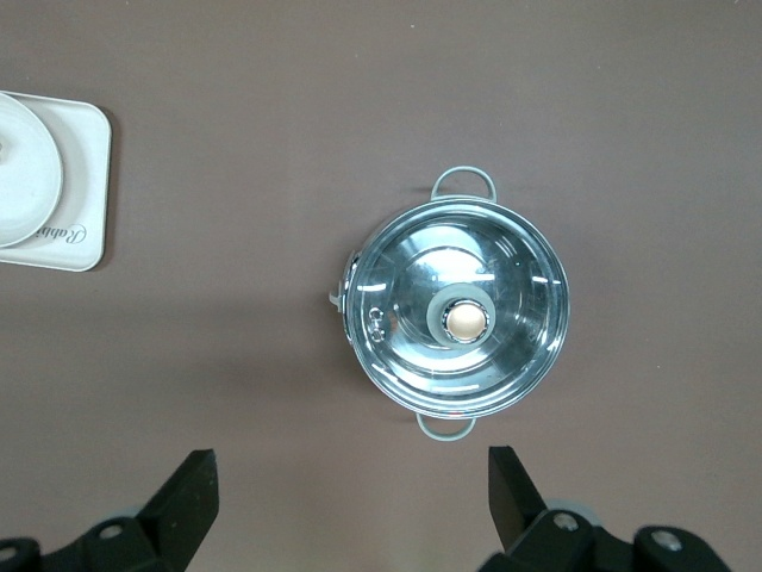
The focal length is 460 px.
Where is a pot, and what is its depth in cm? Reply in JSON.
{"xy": [450, 300], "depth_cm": 45.3}
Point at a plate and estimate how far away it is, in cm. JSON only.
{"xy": [30, 160], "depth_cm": 59.9}
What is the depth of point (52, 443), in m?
0.657
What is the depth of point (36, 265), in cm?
61.9
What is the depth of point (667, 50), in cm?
58.9
